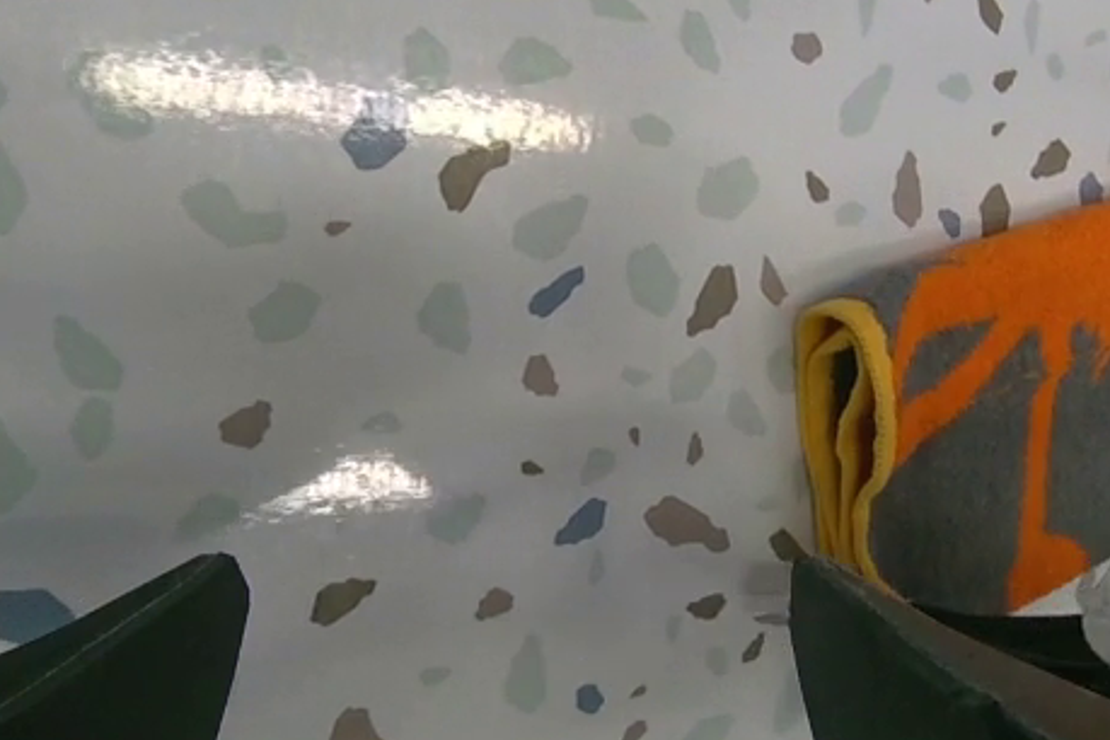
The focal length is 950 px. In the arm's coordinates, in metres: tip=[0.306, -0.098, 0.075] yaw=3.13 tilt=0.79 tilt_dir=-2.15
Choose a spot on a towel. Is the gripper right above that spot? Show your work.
Towel: pixel (1009, 395)
Going straight down, the gripper lands at: (378, 474)
Gap right in the picture ≈ 0.194 m
Gap up in the picture ≈ 0.003 m
Picture right, in the arm's axes = (cos(yaw), sin(yaw)) = (cos(3.13), sin(3.13)) = (-1.000, 0.012)
Picture up, in the arm's axes = (-sin(yaw), cos(yaw)) = (-0.012, -1.000)
Move = gap right × picture right + gap up × picture up = 0.194 × (-1.000, 0.012) + 0.003 × (-0.012, -1.000) = (-0.194, -0.001) m
New position = tip + move = (0.306, -0.098) + (-0.194, -0.001) = (0.112, -0.099) m
Length of the move = √((-0.194)² + (-0.001)²) = 0.194 m
Lined up (within 0.02 m)? 0.194 ≥ 0.02, so no
